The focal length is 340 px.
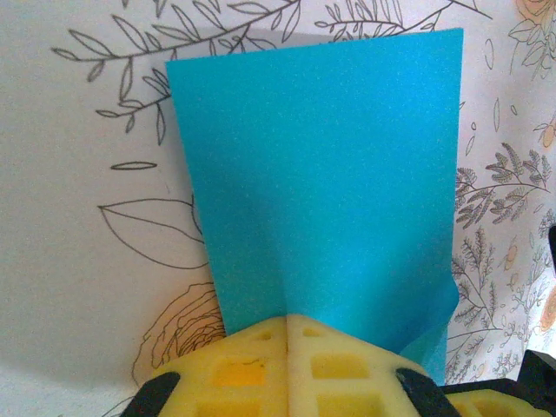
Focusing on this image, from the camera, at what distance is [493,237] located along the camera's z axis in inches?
6.15

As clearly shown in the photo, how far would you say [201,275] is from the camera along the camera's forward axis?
0.076m

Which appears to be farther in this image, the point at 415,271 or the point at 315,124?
the point at 415,271

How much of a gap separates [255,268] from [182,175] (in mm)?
30

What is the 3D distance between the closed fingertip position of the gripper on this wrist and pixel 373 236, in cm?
3.8

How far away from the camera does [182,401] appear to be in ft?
0.183

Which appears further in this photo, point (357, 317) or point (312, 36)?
point (357, 317)

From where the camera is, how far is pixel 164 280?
2.82 inches

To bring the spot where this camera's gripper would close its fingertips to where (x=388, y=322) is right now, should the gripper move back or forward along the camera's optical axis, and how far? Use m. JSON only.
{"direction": "forward", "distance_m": 0.029}

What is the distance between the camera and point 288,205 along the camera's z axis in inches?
3.30

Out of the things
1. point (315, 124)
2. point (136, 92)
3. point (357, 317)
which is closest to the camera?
point (136, 92)

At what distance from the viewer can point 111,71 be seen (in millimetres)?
57

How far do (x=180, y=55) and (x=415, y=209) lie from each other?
0.280ft

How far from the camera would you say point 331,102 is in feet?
0.271

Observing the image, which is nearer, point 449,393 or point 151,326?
point 151,326

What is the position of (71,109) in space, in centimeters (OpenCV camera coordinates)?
(-3.5, -1.6, 5.5)

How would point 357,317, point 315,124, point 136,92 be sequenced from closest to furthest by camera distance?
point 136,92
point 315,124
point 357,317

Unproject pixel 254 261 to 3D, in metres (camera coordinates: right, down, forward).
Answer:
(-0.006, 0.013, 0.083)

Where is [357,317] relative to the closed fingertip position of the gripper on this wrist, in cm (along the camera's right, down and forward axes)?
(2.3, 0.1, 1.7)

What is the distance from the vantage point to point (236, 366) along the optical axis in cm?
7.2

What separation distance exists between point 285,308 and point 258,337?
0.61 inches

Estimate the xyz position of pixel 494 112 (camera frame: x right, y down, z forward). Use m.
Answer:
(0.083, -0.038, 0.130)

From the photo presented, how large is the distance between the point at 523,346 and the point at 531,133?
15.0 centimetres

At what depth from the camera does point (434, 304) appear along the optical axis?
0.453ft

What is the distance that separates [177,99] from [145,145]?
1.1 cm

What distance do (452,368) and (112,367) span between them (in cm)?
16.1

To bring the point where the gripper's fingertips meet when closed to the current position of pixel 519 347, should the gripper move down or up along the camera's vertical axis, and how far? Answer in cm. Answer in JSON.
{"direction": "down", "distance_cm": 5.5}
